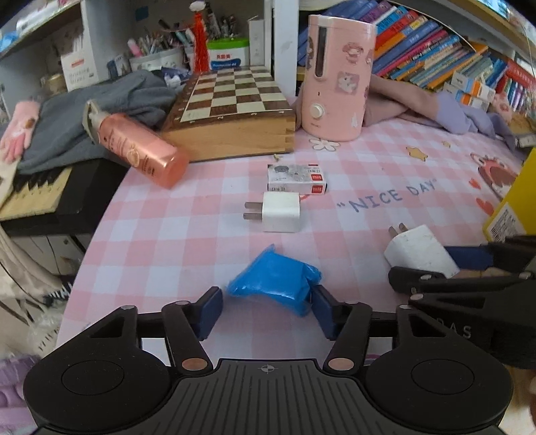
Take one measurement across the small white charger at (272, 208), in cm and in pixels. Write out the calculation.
Real size: about 3.1 cm
Opposite edges: (271, 231), (273, 191)
Size in pixels = sqrt((273 - 271)^2 + (231 - 191)^2) = 40 px
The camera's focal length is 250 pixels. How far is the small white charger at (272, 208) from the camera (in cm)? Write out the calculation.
Depth = focal length * real size / size in pixels = 250 * 3.1 / 40 = 19.4 cm
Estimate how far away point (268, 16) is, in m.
0.322
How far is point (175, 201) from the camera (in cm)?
22.8
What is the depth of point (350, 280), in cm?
17.6
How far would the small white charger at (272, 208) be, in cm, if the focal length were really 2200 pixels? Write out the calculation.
Depth = focal length * real size / size in pixels = 2200 * 3.1 / 40 = 170.5 cm
